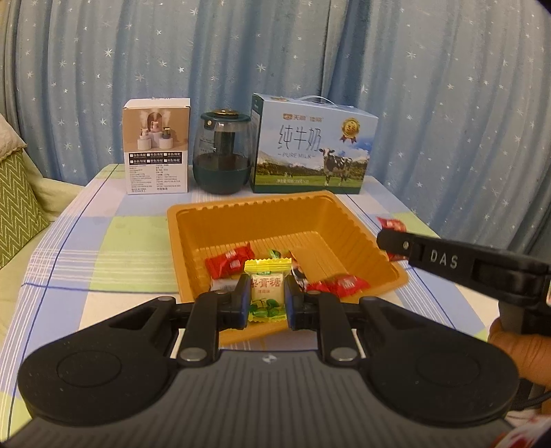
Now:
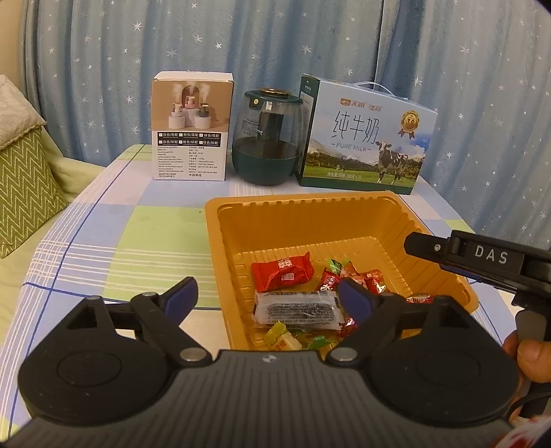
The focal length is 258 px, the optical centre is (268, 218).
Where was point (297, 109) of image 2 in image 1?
[245, 126]
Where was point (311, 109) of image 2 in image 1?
[259, 125]
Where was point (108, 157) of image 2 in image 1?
[85, 176]
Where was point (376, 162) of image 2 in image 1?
[322, 167]
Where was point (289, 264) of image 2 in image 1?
[234, 253]
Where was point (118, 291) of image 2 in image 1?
[102, 283]
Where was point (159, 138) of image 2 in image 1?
[130, 158]
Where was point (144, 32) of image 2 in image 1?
[114, 58]
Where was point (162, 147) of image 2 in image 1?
[133, 166]
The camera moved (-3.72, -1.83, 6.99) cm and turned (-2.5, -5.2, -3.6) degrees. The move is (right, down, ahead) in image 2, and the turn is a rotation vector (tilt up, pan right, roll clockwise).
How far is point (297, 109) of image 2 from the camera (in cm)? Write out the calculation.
Same point in image 1: (245, 126)
Lens distortion: too large to triangulate
Depth by eye ~ 39.8 cm
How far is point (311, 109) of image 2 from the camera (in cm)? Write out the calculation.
Same point in image 1: (259, 125)
Lens distortion: too large to triangulate
Depth by eye ~ 41.3 cm
